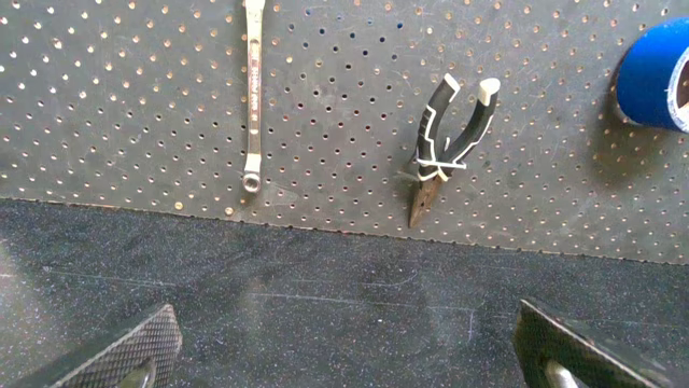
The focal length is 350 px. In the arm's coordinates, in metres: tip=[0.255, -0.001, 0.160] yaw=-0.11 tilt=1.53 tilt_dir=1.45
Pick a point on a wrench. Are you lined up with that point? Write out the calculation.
Wrench: at (254, 98)
Where the gripper would land if lowered vertically: below the image
Gap right in the image ≈ -0.087 m
Gap up in the image ≈ 0.241 m
Image right, in the arm's axes = (cos(yaw), sin(yaw)) = (cos(-0.11), sin(-0.11)) = (0.994, -0.110)
Image up, in the arm's axes = (-sin(yaw), cos(yaw)) = (0.110, 0.994)
Move = gap right × image right + gap up × image up = -0.087 × (0.994, -0.110) + 0.241 × (0.110, 0.994) = (-0.060, 0.249) m
Goal = tip + move = (0.255, -0.001) + (-0.060, 0.249) = (0.195, 0.248) m
Distance to move = √((-0.060)² + 0.249²) = 0.256 m
Lined up (within 0.02 m)? 0.256 ≥ 0.02, so no
